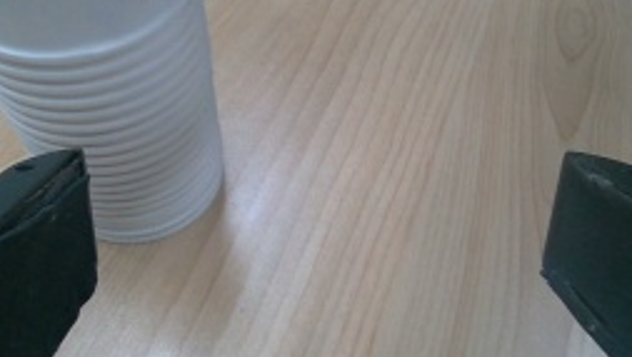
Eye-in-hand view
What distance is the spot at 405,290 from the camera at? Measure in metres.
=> About 0.211 metres
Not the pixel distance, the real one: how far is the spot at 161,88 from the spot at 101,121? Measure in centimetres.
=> About 2.0 centimetres
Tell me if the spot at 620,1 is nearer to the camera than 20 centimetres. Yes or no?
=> No
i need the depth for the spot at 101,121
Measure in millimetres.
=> About 157 millimetres
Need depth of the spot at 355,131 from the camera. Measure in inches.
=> About 10.1 inches
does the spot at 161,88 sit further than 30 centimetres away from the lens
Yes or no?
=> No
